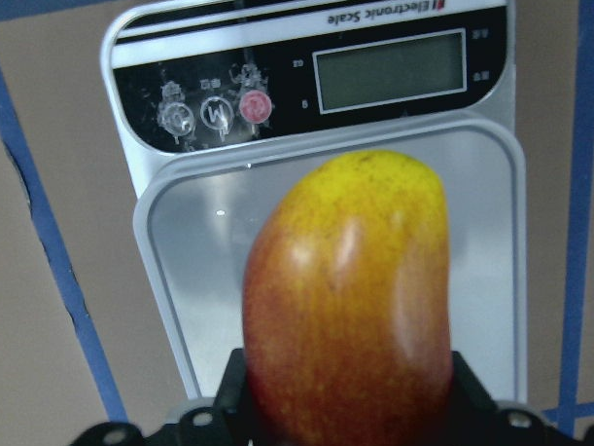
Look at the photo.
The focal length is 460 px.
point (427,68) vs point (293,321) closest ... point (293,321)
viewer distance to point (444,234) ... 4.8 inches
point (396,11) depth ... 6.4 inches
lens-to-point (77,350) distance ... 9.2 inches
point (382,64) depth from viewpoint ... 6.7 inches
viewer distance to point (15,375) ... 9.4 inches
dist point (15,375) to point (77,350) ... 1.5 inches
